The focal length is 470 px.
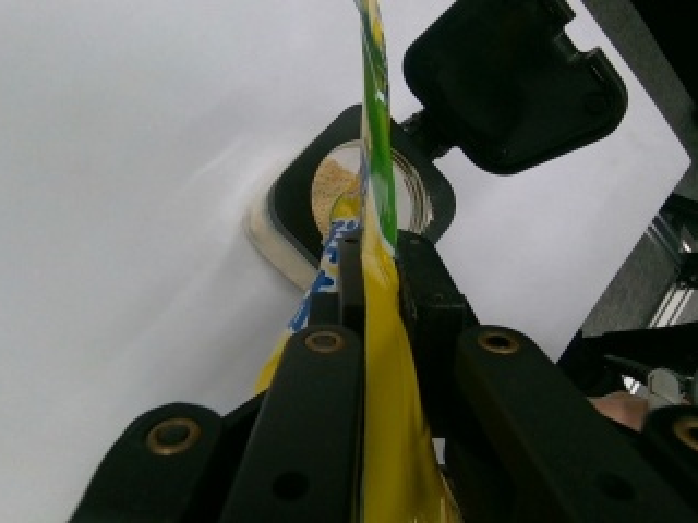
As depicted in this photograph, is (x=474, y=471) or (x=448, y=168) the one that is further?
(x=448, y=168)

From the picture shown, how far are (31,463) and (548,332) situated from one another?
334 mm

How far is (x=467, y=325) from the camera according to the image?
3.34 inches

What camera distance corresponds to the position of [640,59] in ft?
4.558

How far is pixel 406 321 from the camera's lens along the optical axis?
8.9 centimetres

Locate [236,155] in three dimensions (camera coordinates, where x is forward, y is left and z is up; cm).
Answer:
(27.3, 6.6, 6.2)

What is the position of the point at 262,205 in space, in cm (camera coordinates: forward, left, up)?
(25.6, 4.7, 3.0)

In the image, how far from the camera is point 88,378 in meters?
0.238

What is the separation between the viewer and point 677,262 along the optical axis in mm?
1452

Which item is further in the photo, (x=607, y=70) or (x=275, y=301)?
(x=275, y=301)

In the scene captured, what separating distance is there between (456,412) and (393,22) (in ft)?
0.990

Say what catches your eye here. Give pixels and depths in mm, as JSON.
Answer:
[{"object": "round container", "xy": [332, 179], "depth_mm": 209}]

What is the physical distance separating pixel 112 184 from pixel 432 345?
8.75 inches

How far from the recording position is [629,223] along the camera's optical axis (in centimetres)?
39.0

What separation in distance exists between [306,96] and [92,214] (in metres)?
0.141

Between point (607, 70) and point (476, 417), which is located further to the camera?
point (607, 70)

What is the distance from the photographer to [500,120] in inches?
7.88

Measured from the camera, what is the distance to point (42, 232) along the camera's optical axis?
0.765ft
